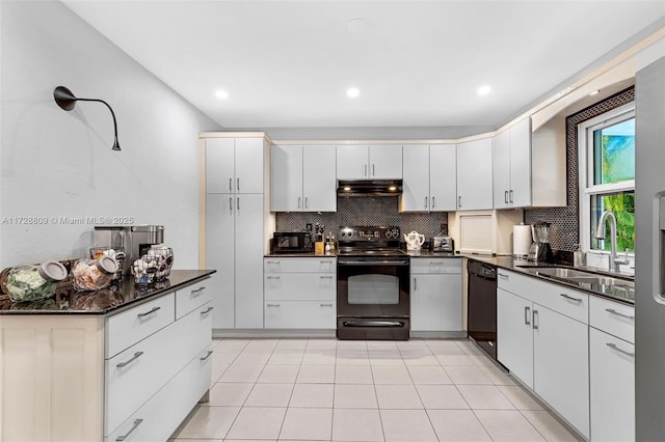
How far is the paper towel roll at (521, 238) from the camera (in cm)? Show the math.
Endpoints: (521, 224), (521, 256)
Real size ≈ 33.0 cm
Size in the image = 256 - 224 = 32 px
Focal length ≈ 320 px
Distance = focal length × real size / size in the image = 320 × 33.0 / 32 = 330.0 cm
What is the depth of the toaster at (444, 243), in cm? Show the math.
Endpoints: (432, 244), (454, 244)
Real size ≈ 26.1 cm
Size in the image = 454 - 432 = 22 px
Distance = focal length × real size / size in the image = 320 × 26.1 / 22 = 379.6 cm
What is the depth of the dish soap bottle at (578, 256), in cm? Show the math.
Endpoints: (578, 243), (579, 267)
Real size ≈ 19.3 cm
Size in the image = √((579 - 578)² + (267 - 243)²) = 24 px
Distance = focal length × real size / size in the image = 320 × 19.3 / 24 = 257.3 cm
